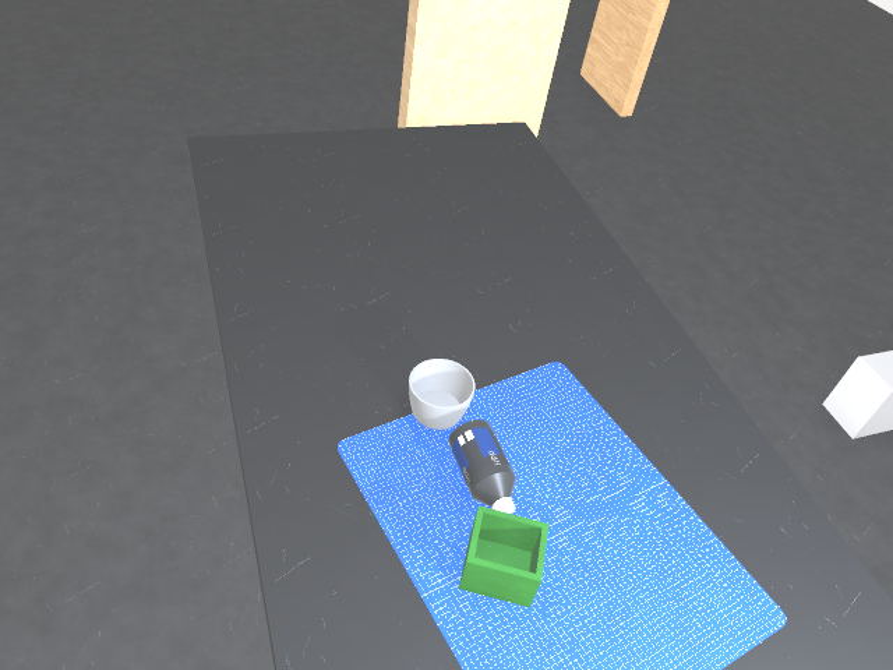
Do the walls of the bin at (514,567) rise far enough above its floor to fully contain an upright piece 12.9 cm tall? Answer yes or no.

No

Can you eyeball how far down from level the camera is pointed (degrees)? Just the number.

44

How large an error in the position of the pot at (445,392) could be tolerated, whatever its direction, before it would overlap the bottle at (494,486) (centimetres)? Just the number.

3.2

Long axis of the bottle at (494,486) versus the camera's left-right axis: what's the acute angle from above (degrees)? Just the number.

70

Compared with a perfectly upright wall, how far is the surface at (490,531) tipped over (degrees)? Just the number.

0

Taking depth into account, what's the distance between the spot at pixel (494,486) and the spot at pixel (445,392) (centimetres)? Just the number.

22.5

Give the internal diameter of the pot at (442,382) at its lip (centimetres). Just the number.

9.6

